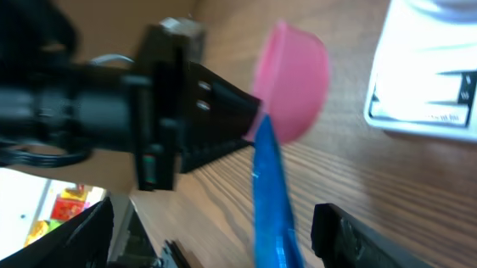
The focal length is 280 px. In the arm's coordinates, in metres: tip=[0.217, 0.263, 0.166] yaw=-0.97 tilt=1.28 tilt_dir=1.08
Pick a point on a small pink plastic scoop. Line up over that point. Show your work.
Small pink plastic scoop: at (292, 73)
Where the gripper would land: (447, 255)
Error right in the picture ~ 0.018 m (measured in the arm's xy plane; from this camera angle, the point appears left of the landing spot)
Error up in the picture ~ 0.069 m
Picture right, in the arm's axes = (cos(yaw), sin(yaw)) = (cos(-0.97), sin(-0.97)) = (0.565, -0.825)
Picture up, in the arm's axes = (-sin(yaw), cos(yaw)) = (0.825, 0.565)
Move = error right * picture right + error up * picture up = 0.018 * (0.565, -0.825) + 0.069 * (0.825, 0.565) = (0.067, 0.024) m
New position = tip + move = (0.217, 0.263) + (0.067, 0.024) = (0.284, 0.287) m
Length of the move = sqrt(0.067**2 + 0.024**2) = 0.071 m
Already lined up (within 0.02 m)? 0.071 >= 0.02, so no
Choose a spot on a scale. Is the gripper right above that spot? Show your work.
Scale: at (428, 94)
Where the gripper would land: (447, 255)
Error right in the picture ~ 0.035 m (measured in the arm's xy plane; from this camera angle, the point appears left of the landing spot)
Error up in the picture ~ 0.099 m
Picture right, in the arm's axes = (cos(yaw), sin(yaw)) = (cos(-0.97), sin(-0.97)) = (0.565, -0.825)
Picture up, in the arm's axes = (-sin(yaw), cos(yaw)) = (0.825, 0.565)
Move = error right * picture right + error up * picture up = 0.035 * (0.565, -0.825) + 0.099 * (0.825, 0.565) = (0.101, 0.027) m
New position = tip + move = (0.217, 0.263) + (0.101, 0.027) = (0.318, 0.290) m
Length of the move = sqrt(0.101**2 + 0.027**2) = 0.105 m
Lined up (within 0.02 m)? 0.105 >= 0.02, so no
